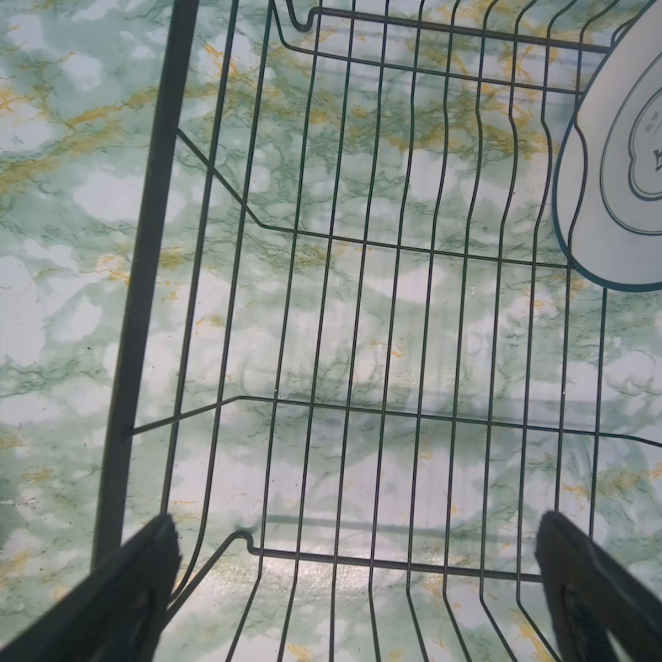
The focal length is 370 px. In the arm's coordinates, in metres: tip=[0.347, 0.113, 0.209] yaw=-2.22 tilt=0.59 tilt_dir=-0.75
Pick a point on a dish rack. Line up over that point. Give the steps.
Dish rack: pixel (361, 442)
Spot straight below the gripper: (332, 427)
Error right in the picture ~ 0.022 m
Error up in the picture ~ -0.011 m
Picture right, in the arm's axes = (cos(yaw), sin(yaw)) = (cos(-2.22), sin(-2.22)) = (-0.605, -0.797)
Picture up, in the arm's axes = (-sin(yaw), cos(yaw)) = (0.797, -0.605)
Move = error right * picture right + error up * picture up = 0.022 * (-0.605, -0.797) + (-0.011) * (0.797, -0.605) = (-0.022, -0.011) m
Goal = tip + move = (0.347, 0.113) + (-0.022, -0.011) = (0.325, 0.102) m
Distance to move = sqrt((-0.022)**2 + (-0.011)**2) = 0.025 m
Lined up before the move (within 0.02 m)? 0.025 >= 0.02, so no
